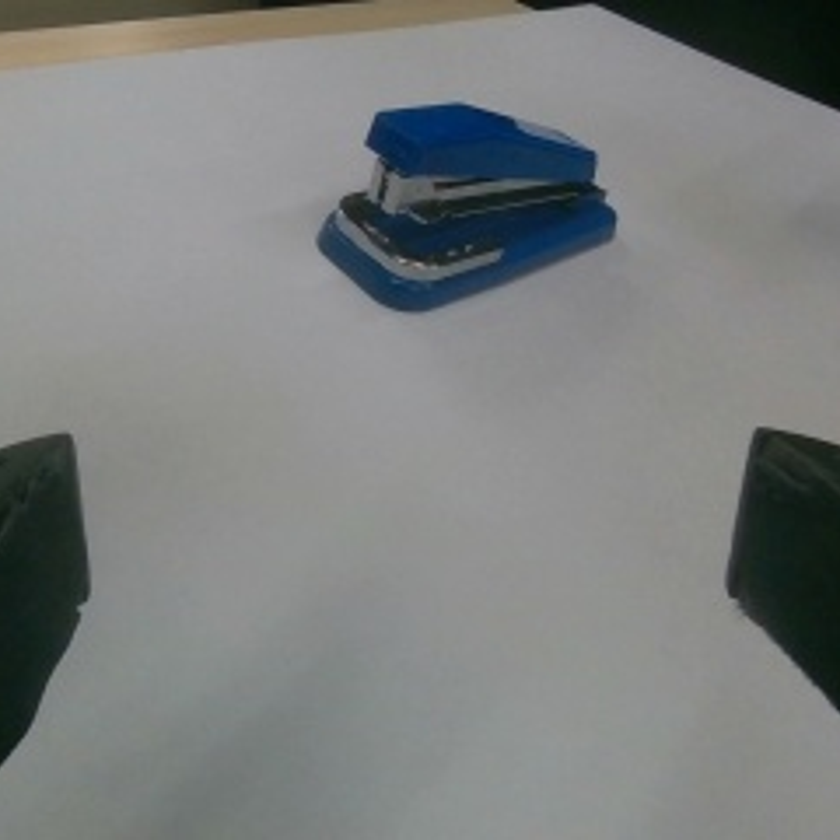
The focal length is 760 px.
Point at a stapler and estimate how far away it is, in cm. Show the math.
Pixel: (477, 204)
Opposite edges: (318, 242), (582, 147)
Apparent span = sqrt((582 - 318)^2 + (242 - 147)^2) = 281 px
Real span: about 11.3 cm
Depth = focal length * real span / apparent span = 760 * 11.3 / 281 = 30.6 cm
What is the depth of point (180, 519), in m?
0.19
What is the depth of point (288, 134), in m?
0.35
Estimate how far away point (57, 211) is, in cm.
27.5
